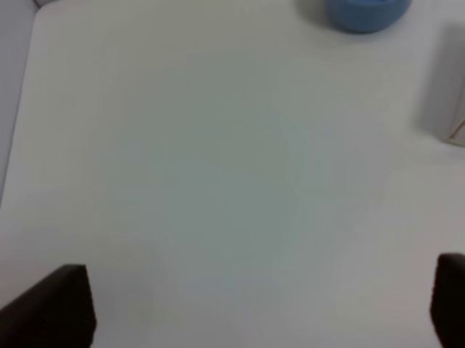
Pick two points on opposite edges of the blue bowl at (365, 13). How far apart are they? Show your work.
Actual size ≈ 8.5 cm
Edges: (327, 16), (401, 16)
Size in the image = 401 - 327 = 74 px
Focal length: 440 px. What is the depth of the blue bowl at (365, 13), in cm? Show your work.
Depth = focal length × actual size / size in the image = 440 × 8.5 / 74 = 50.5 cm
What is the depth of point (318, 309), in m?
0.413
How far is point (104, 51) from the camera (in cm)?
62.2
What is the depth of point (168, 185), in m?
0.505
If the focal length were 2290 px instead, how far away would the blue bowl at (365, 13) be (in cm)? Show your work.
Depth = focal length × actual size / size in the image = 2290 × 8.5 / 74 = 263.0 cm
